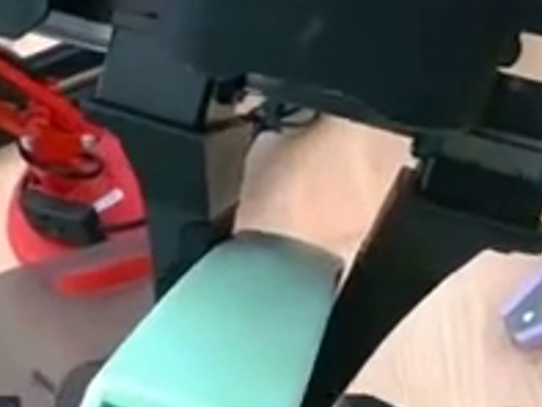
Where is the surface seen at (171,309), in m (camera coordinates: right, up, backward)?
(-0.017, -0.018, -0.152)

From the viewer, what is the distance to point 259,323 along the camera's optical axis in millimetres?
156

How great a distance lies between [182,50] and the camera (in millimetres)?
128

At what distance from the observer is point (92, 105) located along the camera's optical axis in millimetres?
181

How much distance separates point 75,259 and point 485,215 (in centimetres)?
36.0

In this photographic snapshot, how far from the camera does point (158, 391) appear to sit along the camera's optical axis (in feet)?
0.40

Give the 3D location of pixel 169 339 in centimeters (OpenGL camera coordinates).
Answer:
(-1.6, -2.1, -13.8)

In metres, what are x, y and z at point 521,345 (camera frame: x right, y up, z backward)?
(0.107, -0.063, -0.416)

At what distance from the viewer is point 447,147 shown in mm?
182

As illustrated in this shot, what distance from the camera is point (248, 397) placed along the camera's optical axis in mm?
127

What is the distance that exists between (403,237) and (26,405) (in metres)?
0.34

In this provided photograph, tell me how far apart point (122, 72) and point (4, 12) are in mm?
27

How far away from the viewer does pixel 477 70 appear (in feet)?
0.40

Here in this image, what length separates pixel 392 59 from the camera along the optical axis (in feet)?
0.40

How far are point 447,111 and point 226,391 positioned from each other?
4.8 centimetres

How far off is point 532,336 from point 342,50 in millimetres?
312

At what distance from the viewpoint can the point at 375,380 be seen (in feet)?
1.41
